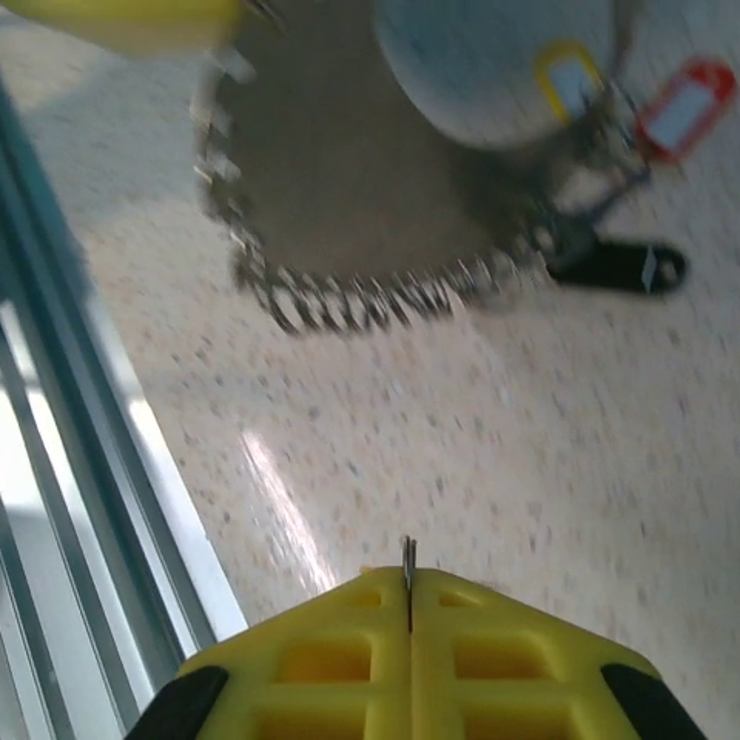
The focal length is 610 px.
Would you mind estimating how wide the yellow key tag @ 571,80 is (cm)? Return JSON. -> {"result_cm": 2.4}
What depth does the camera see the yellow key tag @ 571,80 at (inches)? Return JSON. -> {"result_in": 9.8}
